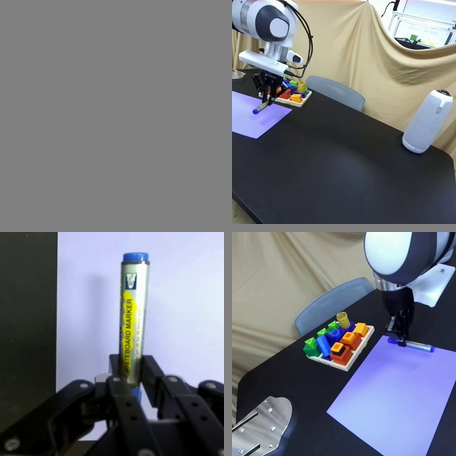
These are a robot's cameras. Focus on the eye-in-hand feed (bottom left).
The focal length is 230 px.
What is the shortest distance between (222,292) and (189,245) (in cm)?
5.8

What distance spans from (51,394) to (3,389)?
0.157 feet

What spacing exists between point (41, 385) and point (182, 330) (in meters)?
0.156

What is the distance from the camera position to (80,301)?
8.29 inches

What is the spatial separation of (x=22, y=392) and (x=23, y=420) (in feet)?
0.493

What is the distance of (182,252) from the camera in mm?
214

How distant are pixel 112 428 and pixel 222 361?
209 mm

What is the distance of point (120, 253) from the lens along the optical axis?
0.204m

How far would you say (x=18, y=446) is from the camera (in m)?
0.078

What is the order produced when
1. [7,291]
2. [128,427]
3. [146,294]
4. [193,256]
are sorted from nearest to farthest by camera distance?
1. [128,427]
2. [146,294]
3. [7,291]
4. [193,256]

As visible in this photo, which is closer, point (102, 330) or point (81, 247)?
point (81, 247)

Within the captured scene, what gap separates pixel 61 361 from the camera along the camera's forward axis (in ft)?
0.740

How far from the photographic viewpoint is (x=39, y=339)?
0.702 feet

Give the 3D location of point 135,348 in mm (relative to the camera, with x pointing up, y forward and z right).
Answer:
(-3, 158, 16)

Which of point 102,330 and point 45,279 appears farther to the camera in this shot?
point 102,330

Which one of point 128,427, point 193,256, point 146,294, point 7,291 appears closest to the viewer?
point 128,427

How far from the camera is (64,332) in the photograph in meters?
0.217

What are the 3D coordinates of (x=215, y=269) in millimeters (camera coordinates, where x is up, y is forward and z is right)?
(70, 226, 97)

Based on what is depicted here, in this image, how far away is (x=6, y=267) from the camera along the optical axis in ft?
0.617

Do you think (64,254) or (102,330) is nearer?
(64,254)

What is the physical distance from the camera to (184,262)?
0.218 m

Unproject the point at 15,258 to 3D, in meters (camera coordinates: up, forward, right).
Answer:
(0.073, 0.187, -0.082)
